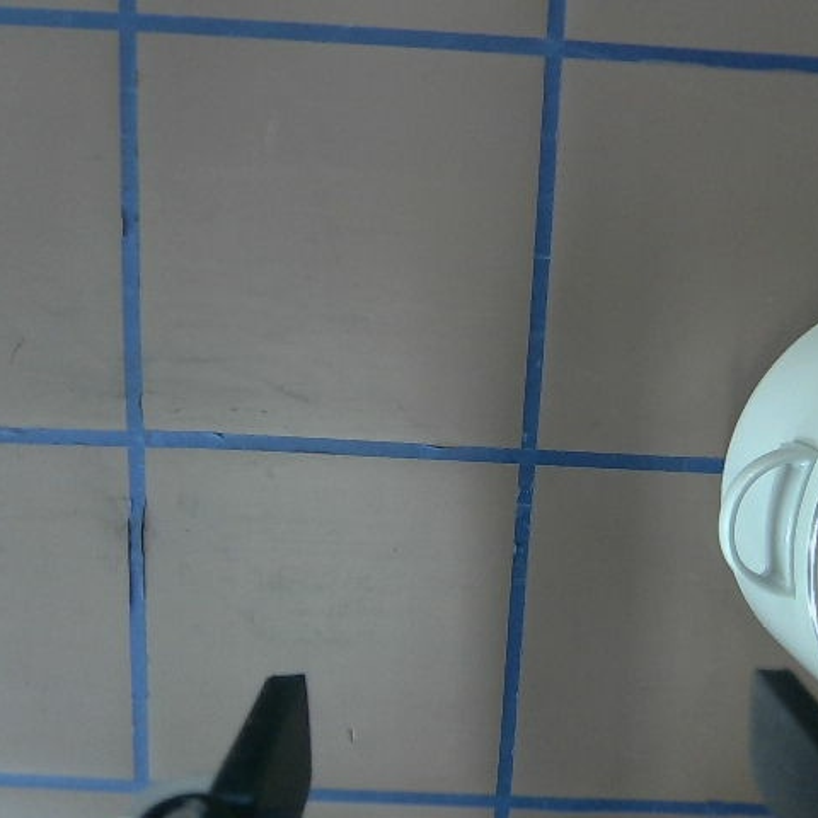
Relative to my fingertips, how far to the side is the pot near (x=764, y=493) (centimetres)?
Close to 13.7cm right.
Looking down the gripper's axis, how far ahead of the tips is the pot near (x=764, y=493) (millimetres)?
232mm or so.
